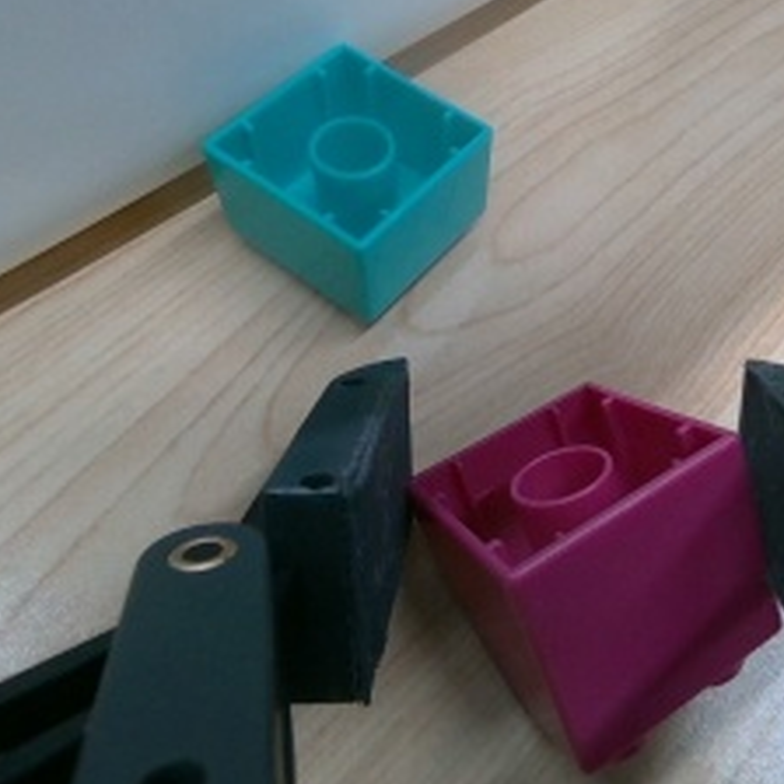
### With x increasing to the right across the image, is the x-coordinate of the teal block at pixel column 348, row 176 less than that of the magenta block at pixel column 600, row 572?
yes

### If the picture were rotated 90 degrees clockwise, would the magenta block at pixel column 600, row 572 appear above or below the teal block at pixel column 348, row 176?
below

